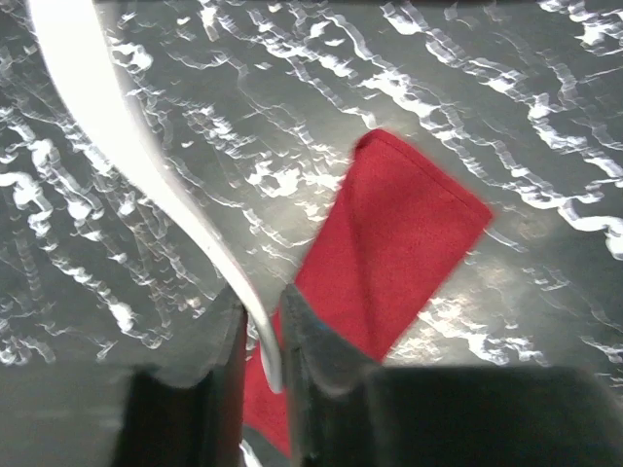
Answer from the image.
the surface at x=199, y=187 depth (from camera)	38.1 cm.
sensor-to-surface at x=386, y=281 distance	34.6 cm.
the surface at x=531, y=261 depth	36.6 cm.
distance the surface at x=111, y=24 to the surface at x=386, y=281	36.3 cm.
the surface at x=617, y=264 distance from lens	36.4 cm.
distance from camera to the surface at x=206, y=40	39.7 cm.
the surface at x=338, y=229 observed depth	33.7 cm.
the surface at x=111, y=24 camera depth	40.2 cm.
